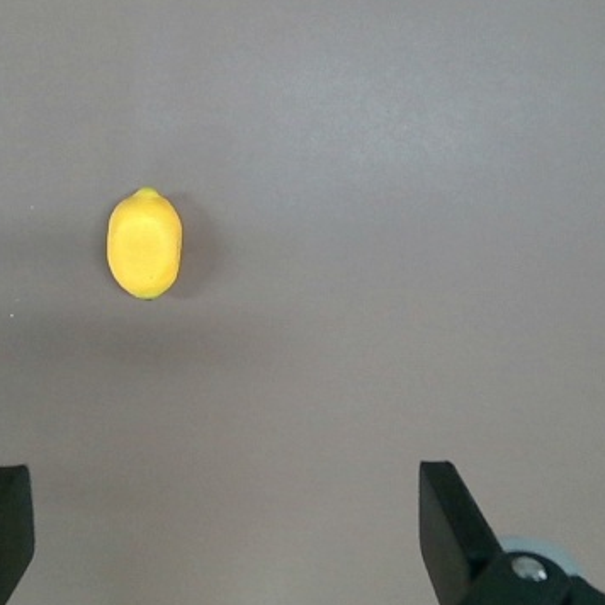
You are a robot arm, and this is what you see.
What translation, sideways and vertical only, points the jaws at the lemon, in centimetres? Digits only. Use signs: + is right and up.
(-8.1, +2.7)
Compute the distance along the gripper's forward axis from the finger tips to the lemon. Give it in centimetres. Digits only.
35.6
